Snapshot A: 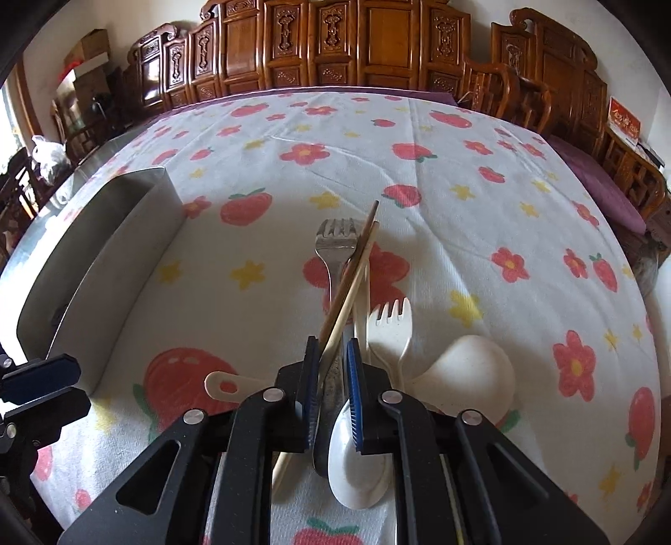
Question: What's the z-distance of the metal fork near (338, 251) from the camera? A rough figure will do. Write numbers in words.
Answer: one hundred sixty-one millimetres

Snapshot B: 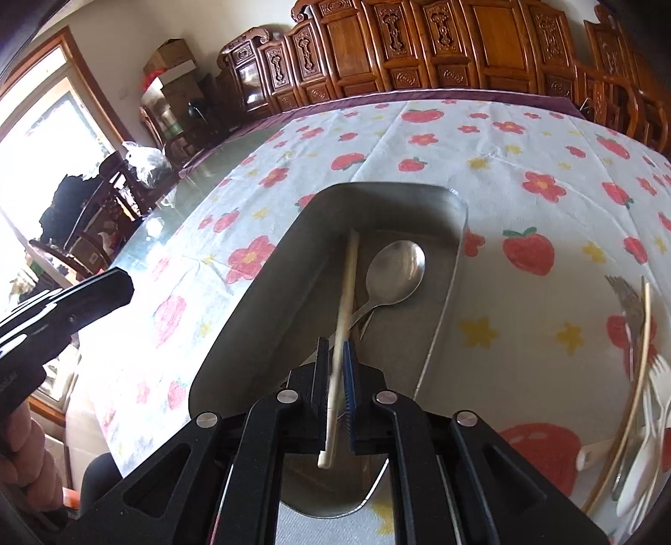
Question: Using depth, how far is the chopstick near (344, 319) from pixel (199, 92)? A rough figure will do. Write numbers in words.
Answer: two thousand fifty-one millimetres

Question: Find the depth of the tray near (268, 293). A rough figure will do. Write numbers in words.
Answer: one hundred eighty millimetres

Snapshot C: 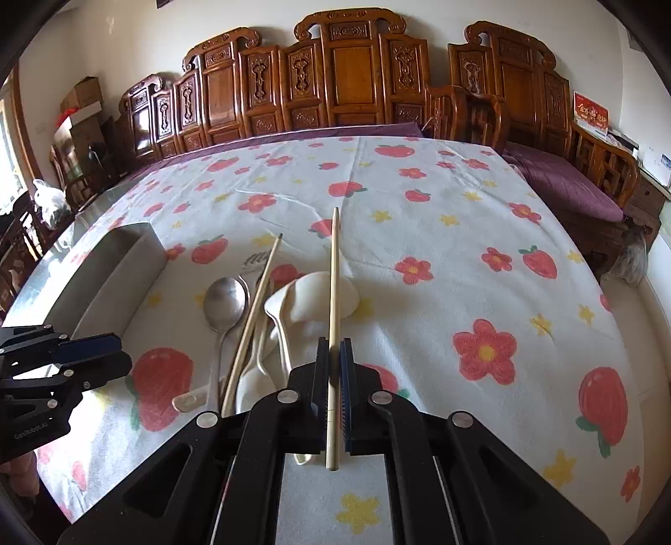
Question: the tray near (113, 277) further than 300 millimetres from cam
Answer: no

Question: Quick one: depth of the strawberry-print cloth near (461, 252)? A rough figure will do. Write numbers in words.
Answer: two hundred thirty-seven millimetres

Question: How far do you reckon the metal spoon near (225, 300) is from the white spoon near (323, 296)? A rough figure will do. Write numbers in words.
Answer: ninety-four millimetres

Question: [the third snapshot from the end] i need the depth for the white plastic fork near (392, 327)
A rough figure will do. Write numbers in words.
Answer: one hundred thirty-three millimetres

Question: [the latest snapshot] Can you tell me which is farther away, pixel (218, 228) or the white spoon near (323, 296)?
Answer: pixel (218, 228)

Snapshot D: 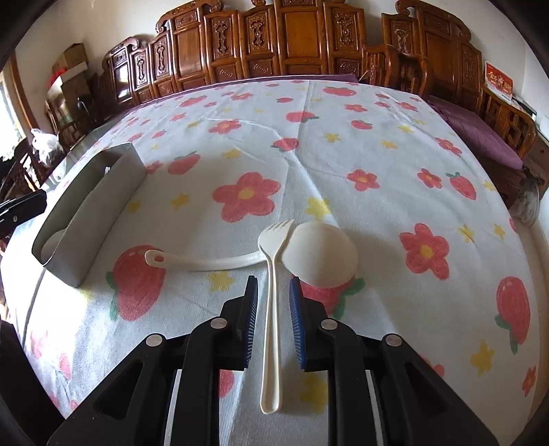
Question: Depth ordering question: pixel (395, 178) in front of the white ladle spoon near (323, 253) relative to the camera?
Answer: no

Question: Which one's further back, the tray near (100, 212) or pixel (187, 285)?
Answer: the tray near (100, 212)

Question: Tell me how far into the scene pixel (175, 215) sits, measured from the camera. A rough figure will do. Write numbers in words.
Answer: two hundred five millimetres

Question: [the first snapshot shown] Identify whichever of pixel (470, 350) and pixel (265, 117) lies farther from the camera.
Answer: pixel (265, 117)

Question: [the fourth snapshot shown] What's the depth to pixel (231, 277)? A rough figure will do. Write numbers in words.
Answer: one hundred fifty-seven millimetres

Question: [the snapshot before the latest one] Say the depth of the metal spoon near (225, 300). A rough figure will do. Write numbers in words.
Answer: two hundred sixteen millimetres

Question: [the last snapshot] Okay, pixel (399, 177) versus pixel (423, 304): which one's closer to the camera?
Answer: pixel (423, 304)

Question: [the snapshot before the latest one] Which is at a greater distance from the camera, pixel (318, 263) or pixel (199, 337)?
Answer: pixel (318, 263)

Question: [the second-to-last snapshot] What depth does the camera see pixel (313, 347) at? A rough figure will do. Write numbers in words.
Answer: one hundred eighty-five millimetres

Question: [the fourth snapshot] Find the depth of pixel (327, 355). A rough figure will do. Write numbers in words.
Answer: sixty-four millimetres

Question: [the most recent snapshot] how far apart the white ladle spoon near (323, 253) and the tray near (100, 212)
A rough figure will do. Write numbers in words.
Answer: two hundred forty-six millimetres

